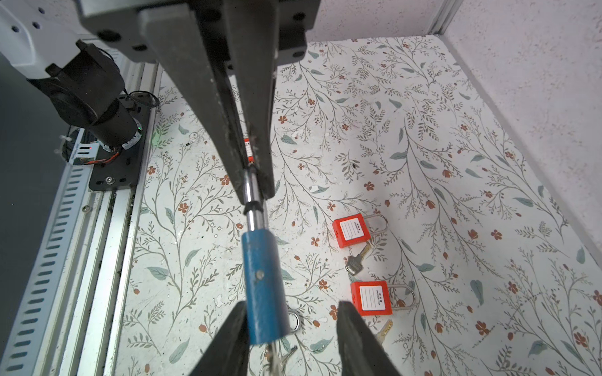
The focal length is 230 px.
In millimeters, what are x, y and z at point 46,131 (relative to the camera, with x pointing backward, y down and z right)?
(-398, -97, -468)

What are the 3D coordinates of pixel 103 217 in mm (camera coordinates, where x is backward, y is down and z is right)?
(-340, 43, -307)

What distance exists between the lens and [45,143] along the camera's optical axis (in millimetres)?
387

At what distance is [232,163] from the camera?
0.338 ft

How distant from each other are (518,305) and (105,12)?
50.5 cm

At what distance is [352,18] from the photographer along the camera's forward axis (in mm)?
605

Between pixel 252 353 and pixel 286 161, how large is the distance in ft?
0.894

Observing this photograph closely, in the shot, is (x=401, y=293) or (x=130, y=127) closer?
(x=401, y=293)

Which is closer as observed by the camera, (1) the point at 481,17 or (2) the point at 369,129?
(2) the point at 369,129

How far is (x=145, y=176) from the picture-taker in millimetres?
376

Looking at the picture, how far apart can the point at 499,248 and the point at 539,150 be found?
0.252m

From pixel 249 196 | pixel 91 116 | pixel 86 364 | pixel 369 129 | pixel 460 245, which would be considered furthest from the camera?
pixel 369 129

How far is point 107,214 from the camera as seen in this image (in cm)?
34.5

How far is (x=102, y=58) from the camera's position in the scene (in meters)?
0.294

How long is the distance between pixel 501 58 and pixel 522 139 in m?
0.178

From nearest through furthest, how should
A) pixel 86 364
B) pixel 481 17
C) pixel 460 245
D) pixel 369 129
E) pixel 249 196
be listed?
1. pixel 249 196
2. pixel 86 364
3. pixel 460 245
4. pixel 369 129
5. pixel 481 17

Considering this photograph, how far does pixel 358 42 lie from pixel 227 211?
1.686 ft

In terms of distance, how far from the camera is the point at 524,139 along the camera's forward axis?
48.5 cm

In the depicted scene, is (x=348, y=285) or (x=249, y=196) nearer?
(x=249, y=196)

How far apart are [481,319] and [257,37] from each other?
42.0 centimetres

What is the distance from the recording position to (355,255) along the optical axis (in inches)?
13.59

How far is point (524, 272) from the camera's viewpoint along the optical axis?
0.353 metres

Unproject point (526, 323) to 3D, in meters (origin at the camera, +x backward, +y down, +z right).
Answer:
(-0.323, 0.175, 0.311)
